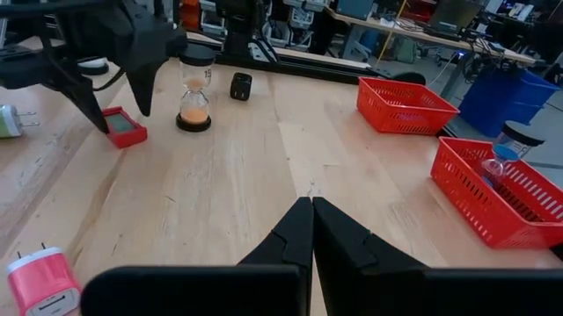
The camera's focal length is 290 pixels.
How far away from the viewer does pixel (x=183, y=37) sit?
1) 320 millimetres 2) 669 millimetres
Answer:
1
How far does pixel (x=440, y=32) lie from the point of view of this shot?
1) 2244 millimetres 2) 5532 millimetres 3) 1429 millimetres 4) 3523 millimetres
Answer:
1
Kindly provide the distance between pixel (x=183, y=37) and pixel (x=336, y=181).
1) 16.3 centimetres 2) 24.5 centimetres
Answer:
2
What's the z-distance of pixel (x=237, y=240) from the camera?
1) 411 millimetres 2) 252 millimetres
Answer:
2
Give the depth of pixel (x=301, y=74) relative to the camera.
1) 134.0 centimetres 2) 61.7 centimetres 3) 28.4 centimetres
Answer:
2
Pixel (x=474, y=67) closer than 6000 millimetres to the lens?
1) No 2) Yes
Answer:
2
